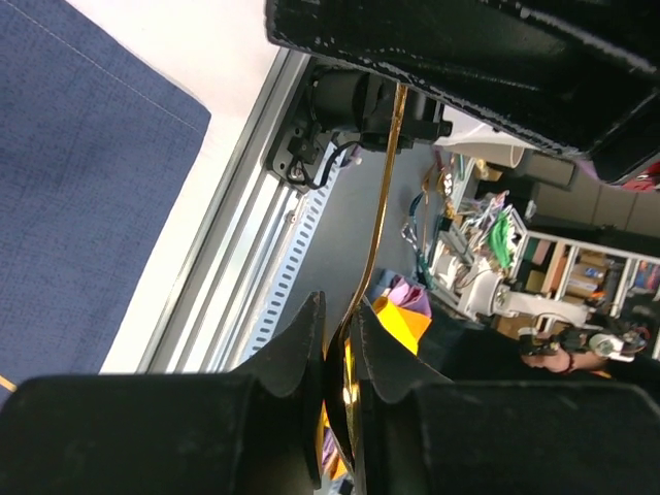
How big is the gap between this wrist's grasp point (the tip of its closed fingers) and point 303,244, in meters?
0.34

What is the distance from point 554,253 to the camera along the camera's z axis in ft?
11.65

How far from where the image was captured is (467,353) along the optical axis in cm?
99.0

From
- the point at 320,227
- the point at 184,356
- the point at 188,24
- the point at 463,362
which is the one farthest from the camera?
the point at 463,362

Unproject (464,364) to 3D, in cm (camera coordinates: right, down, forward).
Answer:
(31.4, 28.3, 97.6)

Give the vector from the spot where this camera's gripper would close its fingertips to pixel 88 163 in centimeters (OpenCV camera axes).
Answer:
(-16.5, -7.5, 11.5)

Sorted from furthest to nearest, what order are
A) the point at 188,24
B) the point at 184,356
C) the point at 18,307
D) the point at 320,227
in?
the point at 320,227, the point at 184,356, the point at 188,24, the point at 18,307

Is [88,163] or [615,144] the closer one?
[615,144]

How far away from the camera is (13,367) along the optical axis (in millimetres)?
262

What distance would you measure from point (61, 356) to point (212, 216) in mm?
159

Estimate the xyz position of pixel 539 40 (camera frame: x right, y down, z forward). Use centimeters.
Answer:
(4.3, -4.3, 8.3)

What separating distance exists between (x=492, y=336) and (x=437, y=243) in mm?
335

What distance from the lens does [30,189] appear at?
0.24 m

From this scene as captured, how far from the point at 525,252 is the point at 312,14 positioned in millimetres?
4069

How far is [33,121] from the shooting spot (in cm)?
23.7

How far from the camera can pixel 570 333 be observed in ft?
3.06

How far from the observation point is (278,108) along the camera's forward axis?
1.303 ft

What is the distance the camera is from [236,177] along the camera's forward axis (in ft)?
1.25

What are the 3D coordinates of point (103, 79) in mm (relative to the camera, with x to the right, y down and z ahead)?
(-152, -110, 261)

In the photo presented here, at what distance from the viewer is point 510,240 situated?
7.632 ft

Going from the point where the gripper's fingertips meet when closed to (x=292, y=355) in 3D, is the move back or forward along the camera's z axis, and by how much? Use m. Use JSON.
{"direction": "back", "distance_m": 0.063}

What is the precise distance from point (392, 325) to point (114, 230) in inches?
18.29

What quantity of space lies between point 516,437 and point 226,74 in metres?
0.36

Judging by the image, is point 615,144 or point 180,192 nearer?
point 615,144

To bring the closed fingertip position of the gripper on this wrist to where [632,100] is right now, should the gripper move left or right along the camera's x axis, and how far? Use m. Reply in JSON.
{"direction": "right", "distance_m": 0.059}

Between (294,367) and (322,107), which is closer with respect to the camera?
(294,367)

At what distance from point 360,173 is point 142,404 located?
529mm
